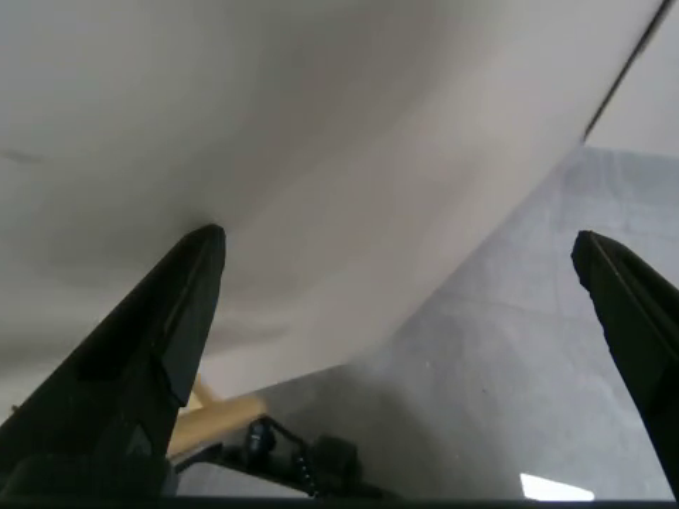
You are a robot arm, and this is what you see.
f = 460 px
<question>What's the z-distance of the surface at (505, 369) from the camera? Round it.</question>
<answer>Roughly 0.67 m</answer>
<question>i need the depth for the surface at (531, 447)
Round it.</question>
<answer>Roughly 0.63 m</answer>
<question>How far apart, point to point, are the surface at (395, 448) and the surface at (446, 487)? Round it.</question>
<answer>Roughly 0.09 m</answer>
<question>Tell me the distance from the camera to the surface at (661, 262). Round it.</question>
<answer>Roughly 0.63 m</answer>
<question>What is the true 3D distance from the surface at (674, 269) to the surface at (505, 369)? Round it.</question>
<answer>Roughly 0.28 m</answer>
